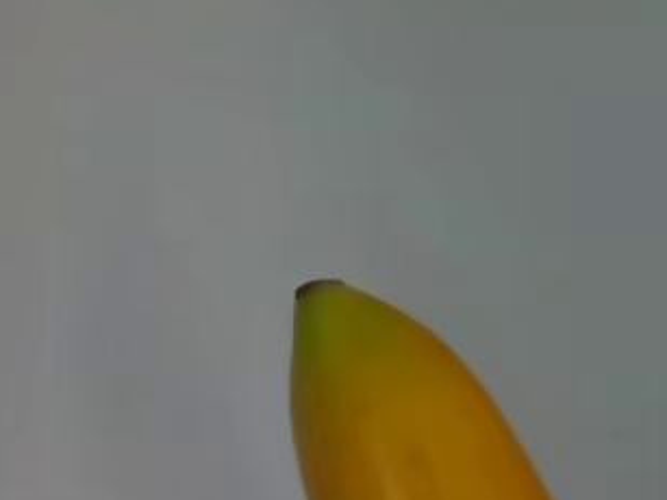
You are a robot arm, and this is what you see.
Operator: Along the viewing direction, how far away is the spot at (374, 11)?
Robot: The depth is 49.8 cm.
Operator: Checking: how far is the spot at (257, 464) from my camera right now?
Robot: I'd say 37.0 cm.
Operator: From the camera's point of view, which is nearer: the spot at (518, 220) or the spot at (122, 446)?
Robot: The spot at (122, 446) is closest.
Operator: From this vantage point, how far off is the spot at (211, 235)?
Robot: It's about 41.6 cm away.
